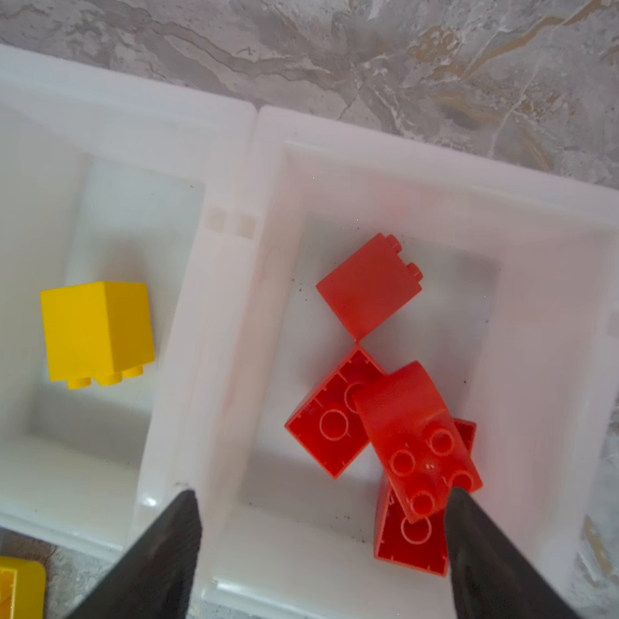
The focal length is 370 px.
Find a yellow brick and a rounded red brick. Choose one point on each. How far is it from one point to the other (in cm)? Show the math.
Yellow brick: pixel (97, 330), depth ≈ 15.9 cm
Rounded red brick: pixel (412, 430), depth ≈ 14.1 cm
Gap across the image ≈ 13.7 cm
Depth gap = 15.9 - 14.1 = 1.8 cm
Total distance = sqrt(gap across the image^2 + depth gap^2) = sqrt(13.7^2 + 1.8^2) = 13.8 cm
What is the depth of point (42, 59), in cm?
11.6
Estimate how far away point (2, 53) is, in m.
0.117
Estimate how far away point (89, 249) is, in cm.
19.5
